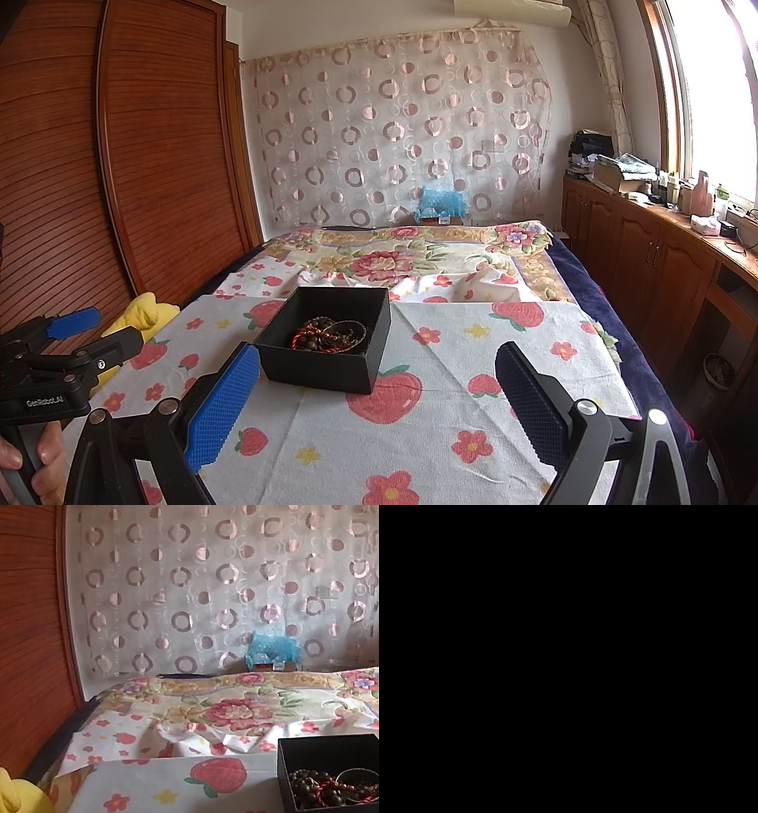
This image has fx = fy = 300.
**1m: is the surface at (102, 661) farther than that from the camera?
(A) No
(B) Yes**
(B)

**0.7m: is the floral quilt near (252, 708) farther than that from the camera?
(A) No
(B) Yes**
(B)

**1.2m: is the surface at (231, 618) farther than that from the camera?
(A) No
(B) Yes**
(B)

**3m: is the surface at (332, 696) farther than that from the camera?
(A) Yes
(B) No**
(B)

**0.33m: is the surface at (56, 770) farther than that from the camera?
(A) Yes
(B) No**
(A)

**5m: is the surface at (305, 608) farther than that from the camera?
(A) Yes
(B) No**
(B)

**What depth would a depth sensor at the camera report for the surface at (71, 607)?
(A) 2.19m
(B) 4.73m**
(A)

